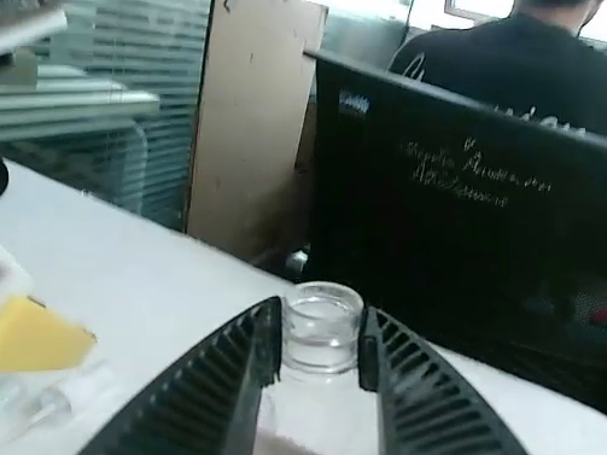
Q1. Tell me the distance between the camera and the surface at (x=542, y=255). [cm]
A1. 53.4 centimetres

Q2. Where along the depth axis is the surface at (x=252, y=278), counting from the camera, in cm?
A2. 50.4 centimetres

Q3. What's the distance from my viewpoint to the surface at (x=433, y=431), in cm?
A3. 8.9 centimetres

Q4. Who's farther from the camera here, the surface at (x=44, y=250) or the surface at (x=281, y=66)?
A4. the surface at (x=281, y=66)

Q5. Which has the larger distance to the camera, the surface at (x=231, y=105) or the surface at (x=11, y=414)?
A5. the surface at (x=231, y=105)

